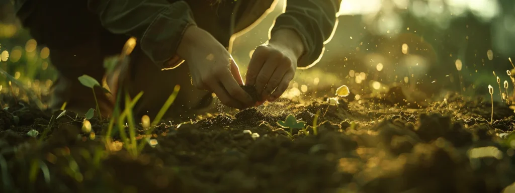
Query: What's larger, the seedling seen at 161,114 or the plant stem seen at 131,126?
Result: the seedling
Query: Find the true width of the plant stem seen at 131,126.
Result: roughly 0.8cm
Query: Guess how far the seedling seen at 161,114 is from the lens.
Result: roughly 73.3cm
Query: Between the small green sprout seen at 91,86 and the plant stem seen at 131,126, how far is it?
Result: roughly 25.5cm
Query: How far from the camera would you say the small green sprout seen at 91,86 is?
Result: roughly 85.4cm
